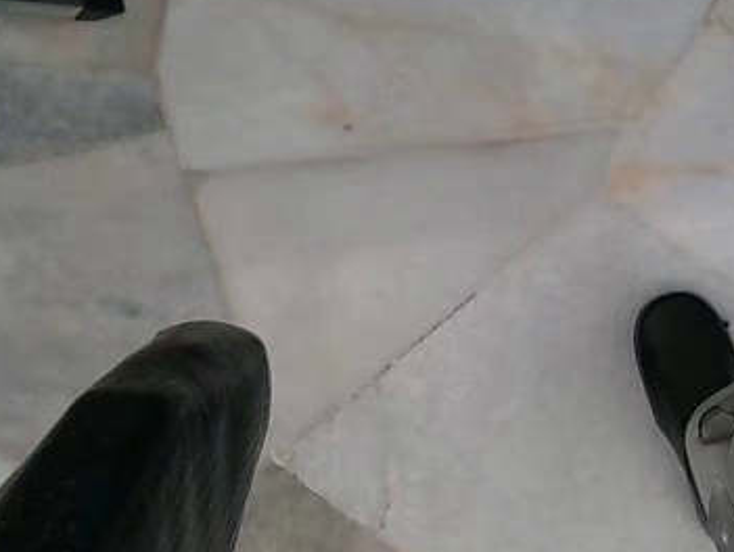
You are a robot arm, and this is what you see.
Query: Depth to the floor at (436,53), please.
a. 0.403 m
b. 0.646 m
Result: b
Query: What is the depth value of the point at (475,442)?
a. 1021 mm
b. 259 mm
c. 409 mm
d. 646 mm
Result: d
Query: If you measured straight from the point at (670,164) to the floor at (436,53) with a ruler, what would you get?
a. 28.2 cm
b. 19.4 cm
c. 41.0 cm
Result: b
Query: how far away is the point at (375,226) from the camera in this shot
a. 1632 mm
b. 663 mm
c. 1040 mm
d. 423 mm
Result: b
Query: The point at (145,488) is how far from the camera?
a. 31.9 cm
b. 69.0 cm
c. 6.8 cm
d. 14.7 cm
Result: c
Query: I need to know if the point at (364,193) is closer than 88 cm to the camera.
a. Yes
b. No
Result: a
